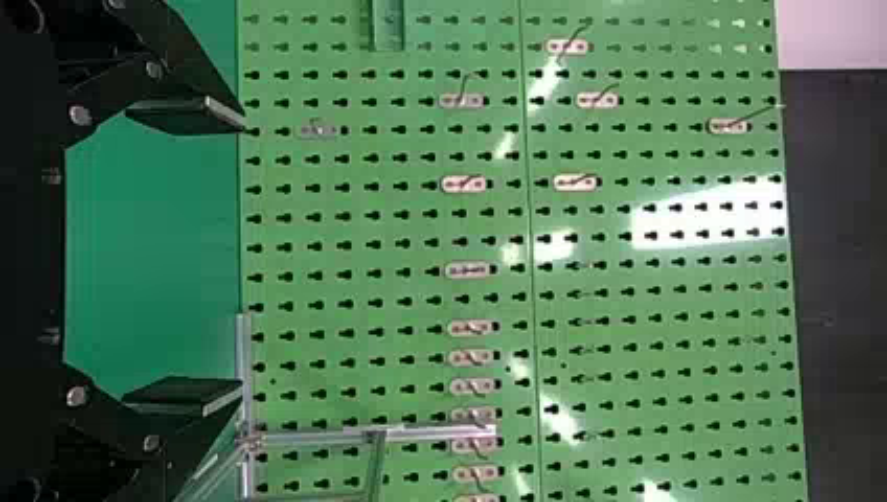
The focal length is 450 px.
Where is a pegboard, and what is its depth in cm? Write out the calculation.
Position in the image: (501, 180)
Opposite edges: (243, 251), (787, 251)
Apparent size = 787 - 243 = 544 px
Physical size ≈ 98.2 cm
Distance from the camera = focal length * physical size / apparent size = 450 * 98.2 / 544 = 81.2 cm
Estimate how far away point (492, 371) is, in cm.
78.0
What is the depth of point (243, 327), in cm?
73.8
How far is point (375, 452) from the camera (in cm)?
65.8
